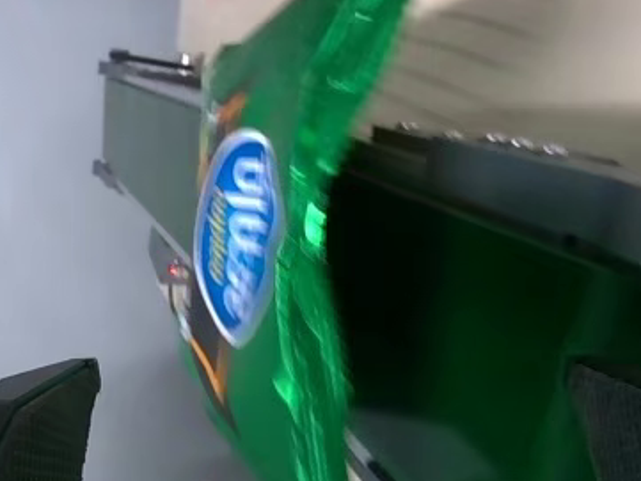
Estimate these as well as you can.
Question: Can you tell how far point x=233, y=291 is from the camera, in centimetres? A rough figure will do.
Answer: Roughly 16 centimetres.

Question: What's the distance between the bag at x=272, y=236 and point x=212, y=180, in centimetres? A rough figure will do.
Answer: Roughly 5 centimetres.

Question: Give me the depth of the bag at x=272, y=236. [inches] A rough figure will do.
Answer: Roughly 5 inches.

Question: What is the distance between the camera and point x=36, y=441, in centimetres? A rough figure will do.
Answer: Roughly 8 centimetres.

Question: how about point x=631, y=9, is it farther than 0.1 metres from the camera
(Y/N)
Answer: Y.

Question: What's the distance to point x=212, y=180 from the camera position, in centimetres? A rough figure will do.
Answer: Roughly 18 centimetres.

